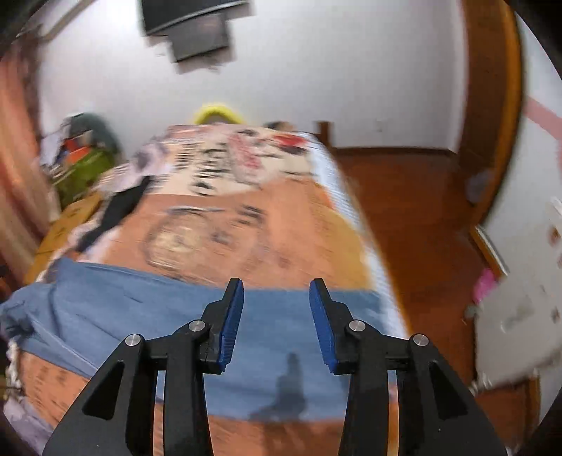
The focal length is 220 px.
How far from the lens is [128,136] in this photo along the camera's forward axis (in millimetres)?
1378

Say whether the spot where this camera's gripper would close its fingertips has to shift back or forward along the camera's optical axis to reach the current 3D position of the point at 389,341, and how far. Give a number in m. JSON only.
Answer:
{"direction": "back", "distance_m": 0.062}

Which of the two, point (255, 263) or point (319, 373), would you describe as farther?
point (255, 263)

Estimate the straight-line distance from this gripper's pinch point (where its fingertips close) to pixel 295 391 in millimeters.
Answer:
142

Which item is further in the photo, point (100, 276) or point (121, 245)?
point (121, 245)

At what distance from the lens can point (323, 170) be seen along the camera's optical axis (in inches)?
26.17

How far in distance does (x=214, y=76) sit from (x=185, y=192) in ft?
3.936

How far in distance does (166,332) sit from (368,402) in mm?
246

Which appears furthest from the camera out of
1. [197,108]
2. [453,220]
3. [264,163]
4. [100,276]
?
[197,108]

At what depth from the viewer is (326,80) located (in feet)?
3.948

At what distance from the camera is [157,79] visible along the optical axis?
1.102m

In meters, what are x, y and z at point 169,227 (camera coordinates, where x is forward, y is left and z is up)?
(0.392, 0.205, 0.013)

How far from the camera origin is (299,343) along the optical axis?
22.2 centimetres

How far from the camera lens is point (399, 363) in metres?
0.060

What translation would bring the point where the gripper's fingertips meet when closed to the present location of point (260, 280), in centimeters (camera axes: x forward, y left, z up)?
(16.8, 1.9, -2.8)

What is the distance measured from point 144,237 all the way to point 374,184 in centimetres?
139.6

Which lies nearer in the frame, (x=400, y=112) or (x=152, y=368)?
(x=152, y=368)

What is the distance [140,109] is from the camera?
1.241 meters

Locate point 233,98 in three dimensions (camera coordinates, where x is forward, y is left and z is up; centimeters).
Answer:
(128.4, 28.2, 94.7)

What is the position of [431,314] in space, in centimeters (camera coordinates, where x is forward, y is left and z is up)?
(68.5, -66.4, -34.1)

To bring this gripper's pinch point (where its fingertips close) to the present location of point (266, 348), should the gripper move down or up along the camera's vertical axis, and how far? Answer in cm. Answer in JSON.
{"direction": "down", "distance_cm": 9.1}

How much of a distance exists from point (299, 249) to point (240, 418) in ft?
0.804

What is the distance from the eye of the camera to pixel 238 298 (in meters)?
0.101

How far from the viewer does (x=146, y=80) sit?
109.1 cm

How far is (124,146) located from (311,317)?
1968mm

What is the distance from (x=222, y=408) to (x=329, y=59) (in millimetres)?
1698

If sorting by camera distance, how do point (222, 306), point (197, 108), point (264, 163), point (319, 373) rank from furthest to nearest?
1. point (197, 108)
2. point (264, 163)
3. point (319, 373)
4. point (222, 306)
